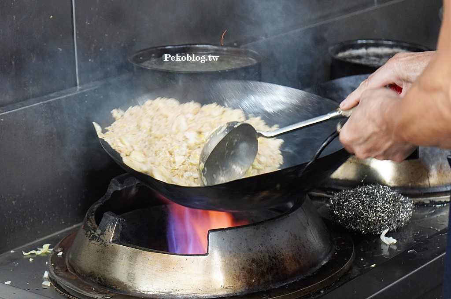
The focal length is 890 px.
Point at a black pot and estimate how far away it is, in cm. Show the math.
Location: (193, 69)
Endpoints: (134, 66), (259, 62)
Apparent size = √((259 - 134)² + (66 - 62)²) = 125 px
True size ≈ 21.5 cm
Depth = focal length · true size / apparent size = 890 · 21.5 / 125 = 153.1 cm
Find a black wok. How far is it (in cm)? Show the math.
Location: (272, 113)
Endpoints: (110, 154), (337, 140)
Apparent size = √((337 - 110)² + (154 - 140)²) = 227 px
True size ≈ 35.9 cm
Depth = focal length · true size / apparent size = 890 · 35.9 / 227 = 140.8 cm
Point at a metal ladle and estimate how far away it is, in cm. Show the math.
Location: (242, 148)
Endpoints: (199, 167), (353, 107)
Apparent size = √((353 - 199)² + (167 - 107)²) = 165 px
True size ≈ 24.0 cm
Depth = focal length · true size / apparent size = 890 · 24.0 / 165 = 129.5 cm
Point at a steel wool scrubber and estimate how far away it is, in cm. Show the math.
Location: (370, 209)
Endpoints: (329, 209), (412, 209)
Apparent size = 412 - 329 = 83 px
True size ≈ 13.7 cm
Depth = focal length · true size / apparent size = 890 · 13.7 / 83 = 146.9 cm
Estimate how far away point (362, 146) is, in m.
1.19
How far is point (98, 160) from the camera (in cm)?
152.3
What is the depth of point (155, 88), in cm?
145.3
